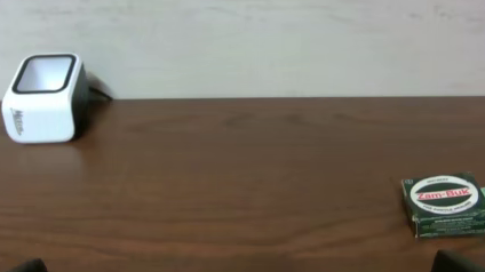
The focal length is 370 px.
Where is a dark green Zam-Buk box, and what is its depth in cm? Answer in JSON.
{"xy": [448, 208], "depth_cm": 33.3}
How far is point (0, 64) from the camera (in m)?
0.59
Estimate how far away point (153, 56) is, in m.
0.59
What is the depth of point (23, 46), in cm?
57.7
